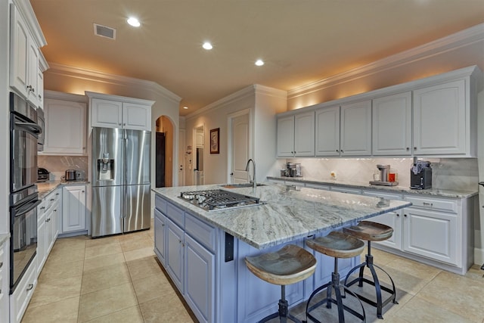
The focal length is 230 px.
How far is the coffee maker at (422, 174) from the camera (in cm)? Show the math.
Edges: (421, 160), (421, 189)
Actual span ≈ 36.9 cm
Span in pixels = 189 - 160 = 29 px
Depth = focal length · actual span / span in pixels = 230 · 36.9 / 29 = 292.7 cm
